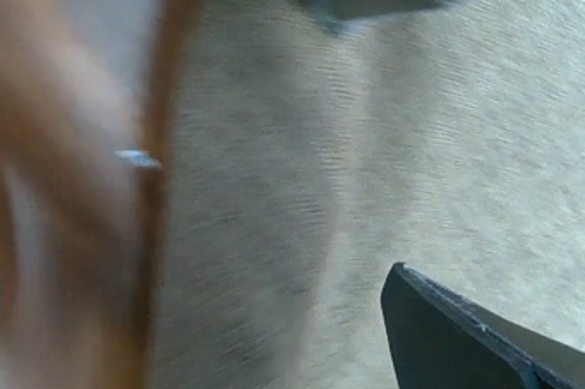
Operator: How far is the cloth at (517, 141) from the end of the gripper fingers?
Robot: 10.3 cm in a straight line.
